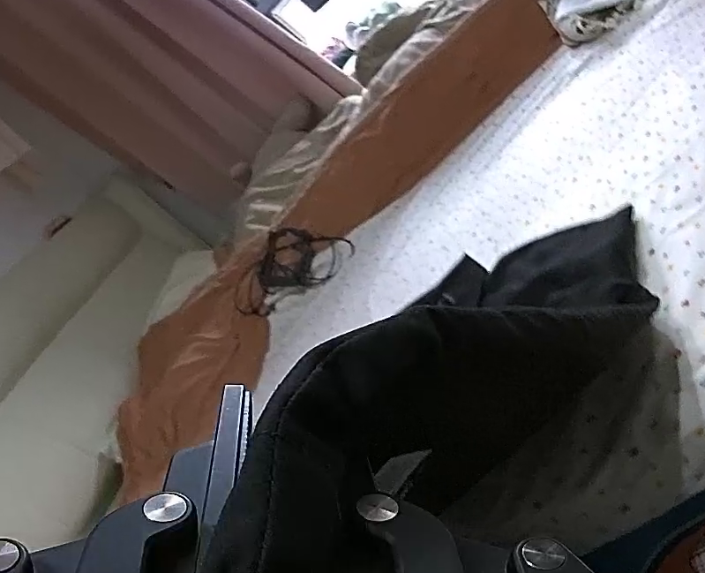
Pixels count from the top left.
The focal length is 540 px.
**Question:** Which would the camera see as farther away: the spot at [17, 520] or the spot at [251, 522]?
**Answer:** spot at [17, 520]

**Question:** Which would the camera see as farther away: the spot at [63, 380] or the spot at [371, 164]?
**Answer:** spot at [63, 380]

**Question:** Which would the camera see as farther away: the spot at [322, 145] or the spot at [3, 386]?
**Answer:** spot at [322, 145]

**Question:** Has the spot at [280, 99] got more than 3 metres of space between it and the camera?
**Answer:** no

**Question:** Based on this photo, what's the distance between the spot at [3, 386] and the spot at [17, 520]? Use metres. A rough figure will do.
**Answer:** 0.4

